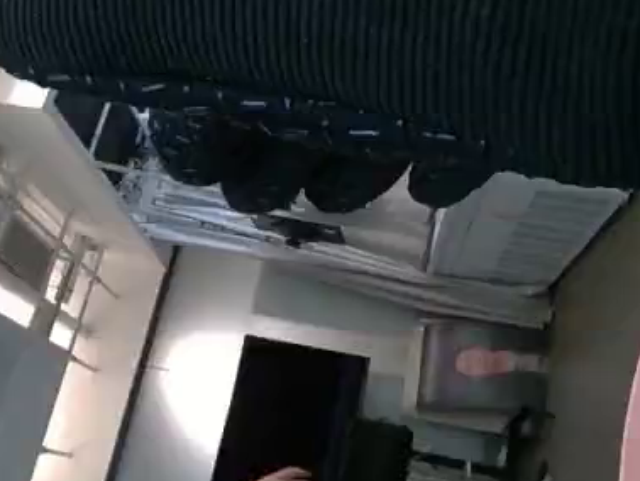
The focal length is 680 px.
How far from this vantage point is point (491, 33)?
7.8cm

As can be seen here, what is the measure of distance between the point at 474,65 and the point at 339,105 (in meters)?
0.02

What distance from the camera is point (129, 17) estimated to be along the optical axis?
0.09 meters

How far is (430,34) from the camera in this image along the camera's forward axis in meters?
0.08

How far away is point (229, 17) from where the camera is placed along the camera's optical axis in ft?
0.28

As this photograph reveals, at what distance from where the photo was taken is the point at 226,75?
8.8 centimetres

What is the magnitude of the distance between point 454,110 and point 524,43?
11 mm

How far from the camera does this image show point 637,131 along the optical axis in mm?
76

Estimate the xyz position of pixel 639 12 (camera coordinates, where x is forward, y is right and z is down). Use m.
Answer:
(0.072, 0.032, -0.023)

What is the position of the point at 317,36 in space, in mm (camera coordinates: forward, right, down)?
(84, 0, -25)

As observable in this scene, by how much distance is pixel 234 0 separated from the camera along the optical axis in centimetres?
8.5

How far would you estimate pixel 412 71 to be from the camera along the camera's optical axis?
8.3 cm

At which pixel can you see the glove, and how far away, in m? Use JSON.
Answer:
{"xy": [400, 22], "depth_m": 0.081}
